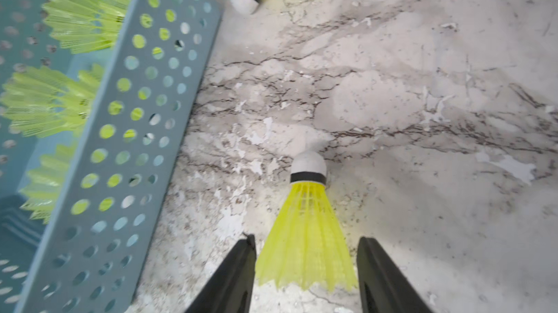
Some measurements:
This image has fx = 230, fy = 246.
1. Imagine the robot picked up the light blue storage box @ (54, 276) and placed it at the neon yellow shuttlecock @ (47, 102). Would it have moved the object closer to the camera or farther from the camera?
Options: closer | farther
farther
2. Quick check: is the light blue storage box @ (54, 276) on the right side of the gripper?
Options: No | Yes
No
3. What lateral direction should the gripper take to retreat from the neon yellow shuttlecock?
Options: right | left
right
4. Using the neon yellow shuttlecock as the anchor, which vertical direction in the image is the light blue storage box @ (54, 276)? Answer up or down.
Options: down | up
down
